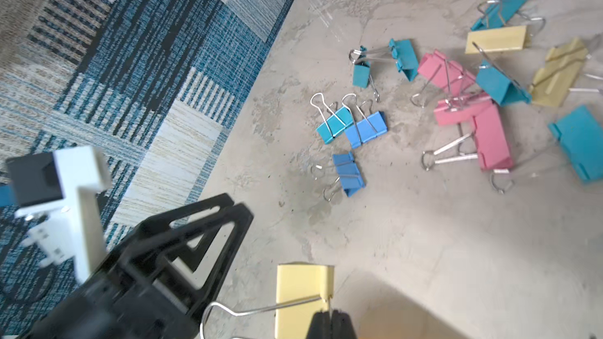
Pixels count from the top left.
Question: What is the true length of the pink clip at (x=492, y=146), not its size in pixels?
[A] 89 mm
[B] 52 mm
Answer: [B]

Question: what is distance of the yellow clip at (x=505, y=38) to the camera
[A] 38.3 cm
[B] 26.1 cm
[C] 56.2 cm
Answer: [B]

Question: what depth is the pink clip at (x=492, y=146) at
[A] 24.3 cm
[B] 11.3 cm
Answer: [A]

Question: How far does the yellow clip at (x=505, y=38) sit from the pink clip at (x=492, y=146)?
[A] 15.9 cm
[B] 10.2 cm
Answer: [B]

